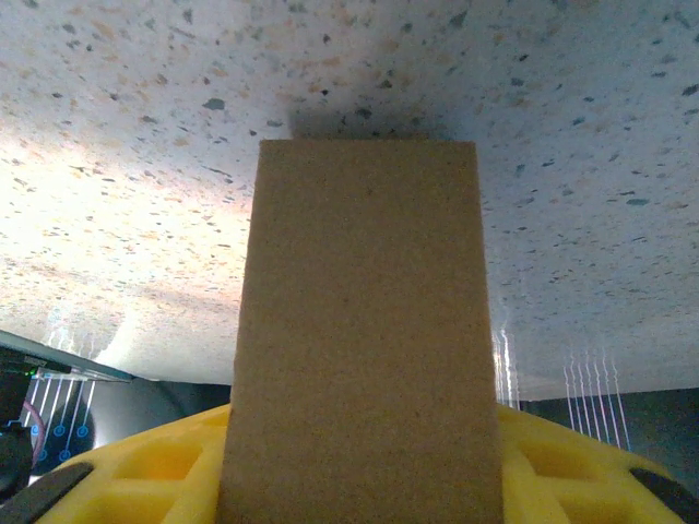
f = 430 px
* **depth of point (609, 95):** 7.5 cm
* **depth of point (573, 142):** 8.8 cm
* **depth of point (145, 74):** 7.5 cm
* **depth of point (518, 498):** 6.4 cm
